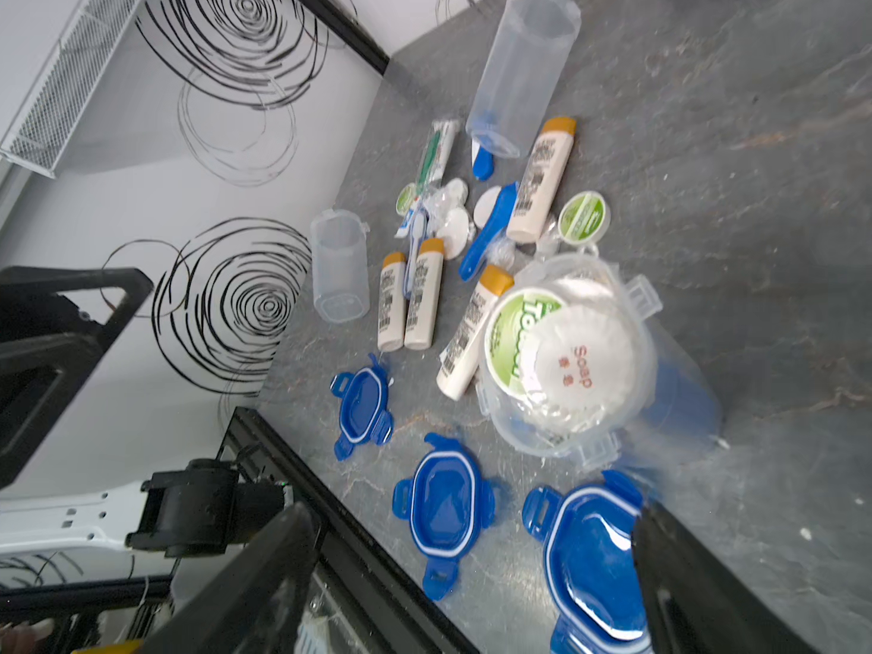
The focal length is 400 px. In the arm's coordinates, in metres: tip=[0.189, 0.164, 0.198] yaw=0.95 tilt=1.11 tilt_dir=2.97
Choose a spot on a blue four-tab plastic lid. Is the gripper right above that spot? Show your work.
Blue four-tab plastic lid: pixel (592, 558)
Where the gripper would land: (707, 522)
Error right in the picture ≈ -0.071 m
Error up in the picture ≈ -0.019 m
Picture right, in the arm's axes = (cos(yaw), sin(yaw)) = (cos(0.95), sin(0.95)) = (0.582, 0.813)
Picture up, in the arm's axes = (-sin(yaw), cos(yaw)) = (-0.813, 0.582)
Move = error right · picture right + error up · picture up = -0.071 · (0.582, 0.813) + (-0.019) · (-0.813, 0.582) = (-0.026, -0.069) m
Target = tip + move = (0.189, 0.164) + (-0.026, -0.069) = (0.163, 0.095) m
Length of the move = √((-0.026)² + (-0.069)²) = 0.074 m
Lined up (within 0.02 m)? 0.074 ≥ 0.02, so no
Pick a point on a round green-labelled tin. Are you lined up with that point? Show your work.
Round green-labelled tin: pixel (517, 335)
Where the gripper would land: (707, 522)
Error right in the picture ≈ -0.024 m
Error up in the picture ≈ 0.069 m
Picture right, in the arm's axes = (cos(yaw), sin(yaw)) = (cos(0.95), sin(0.95)) = (0.582, 0.813)
Picture up, in the arm's axes = (-sin(yaw), cos(yaw)) = (-0.813, 0.582)
Move = error right · picture right + error up · picture up = -0.024 · (0.582, 0.813) + 0.069 · (-0.813, 0.582) = (-0.070, 0.021) m
Target = tip + move = (0.189, 0.164) + (-0.070, 0.021) = (0.119, 0.185) m
Length of the move = √((-0.070)² + 0.021²) = 0.073 m
Lined up (within 0.02 m)? 0.073 ≥ 0.02, so no
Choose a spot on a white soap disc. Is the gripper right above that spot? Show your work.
White soap disc: pixel (585, 366)
Where the gripper would land: (707, 522)
Error right in the picture ≈ 0.007 m, after correcting for the viewing angle (in raw pixels, the point is left of the landing spot)
Error up in the picture ≈ 0.048 m
Picture right, in the arm's axes = (cos(yaw), sin(yaw)) = (cos(0.95), sin(0.95)) = (0.582, 0.813)
Picture up, in the arm's axes = (-sin(yaw), cos(yaw)) = (-0.813, 0.582)
Move = error right · picture right + error up · picture up = 0.007 · (0.582, 0.813) + 0.048 · (-0.813, 0.582) = (-0.035, 0.034) m
Target = tip + move = (0.189, 0.164) + (-0.035, 0.034) = (0.154, 0.198) m
Length of the move = √((-0.035)² + 0.034²) = 0.049 m
Lined up (within 0.02 m)? 0.049 ≥ 0.02, so no
